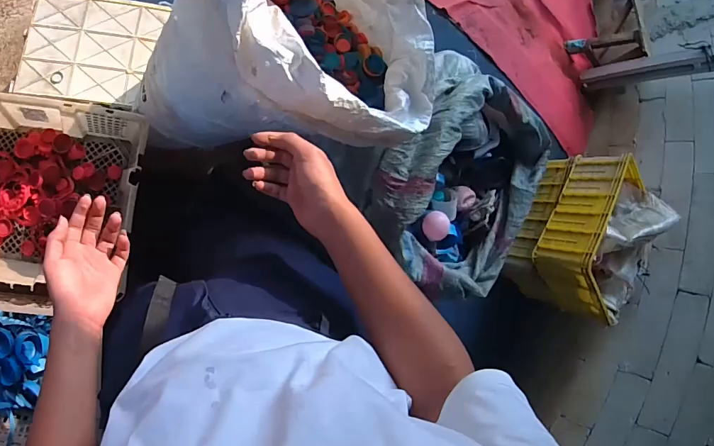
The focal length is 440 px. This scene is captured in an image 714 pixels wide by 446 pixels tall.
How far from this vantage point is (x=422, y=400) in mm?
407

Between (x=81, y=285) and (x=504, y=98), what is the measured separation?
2.981ft

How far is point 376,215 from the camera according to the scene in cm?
84.3

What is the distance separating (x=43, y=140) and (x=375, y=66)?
0.68 m

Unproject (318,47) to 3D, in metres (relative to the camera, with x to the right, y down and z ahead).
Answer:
(-0.054, -0.315, 0.744)

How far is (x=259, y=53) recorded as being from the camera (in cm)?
51.5

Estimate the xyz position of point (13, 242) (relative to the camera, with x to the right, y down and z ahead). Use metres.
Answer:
(-0.700, 0.032, 0.695)

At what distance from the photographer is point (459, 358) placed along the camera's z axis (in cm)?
41.6

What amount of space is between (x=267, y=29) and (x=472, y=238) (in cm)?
74.5

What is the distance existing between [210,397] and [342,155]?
72.1cm

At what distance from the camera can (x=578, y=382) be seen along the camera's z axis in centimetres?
171.2

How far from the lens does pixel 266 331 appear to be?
36.7 cm

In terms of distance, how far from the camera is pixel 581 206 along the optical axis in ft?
5.43

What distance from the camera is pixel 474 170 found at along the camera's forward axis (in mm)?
1052

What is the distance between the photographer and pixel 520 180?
1.05 m

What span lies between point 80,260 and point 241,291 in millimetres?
196

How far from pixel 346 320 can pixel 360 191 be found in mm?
441

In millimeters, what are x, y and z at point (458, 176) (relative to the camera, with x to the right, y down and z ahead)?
(256, -113, 1063)
